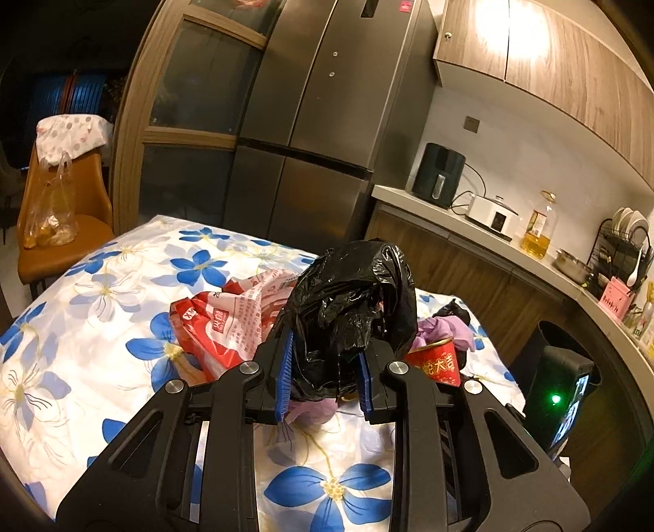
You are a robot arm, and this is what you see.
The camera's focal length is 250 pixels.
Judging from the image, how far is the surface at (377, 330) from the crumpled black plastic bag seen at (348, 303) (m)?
Approximately 0.022 meters.
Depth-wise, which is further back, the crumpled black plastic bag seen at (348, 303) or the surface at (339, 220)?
I'd go with the surface at (339, 220).
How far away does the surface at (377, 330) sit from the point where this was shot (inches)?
Looks like 4.3 inches.
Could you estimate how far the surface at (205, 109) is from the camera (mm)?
Depth: 935 millimeters.
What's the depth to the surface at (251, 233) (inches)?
Around 45.6 inches.
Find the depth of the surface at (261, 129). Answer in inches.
Roughly 39.4 inches.
